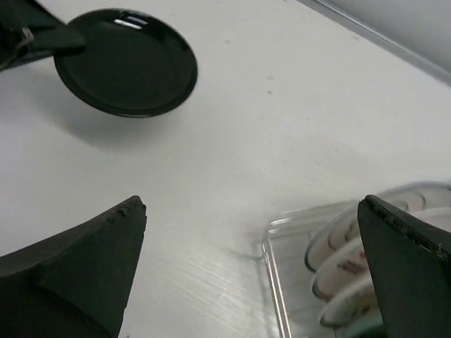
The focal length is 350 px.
**Question:** Tell me whether the jaws would still fall short of the rack seen at [273, 274] once pushed 0.12 metres along their axis.
**Answer:** nope

**Question:** The distance from the gripper fingertips to the dark plate seen at [126, 61] is what? (Unit: m) Roughly is fine.
**Answer:** 0.32 metres

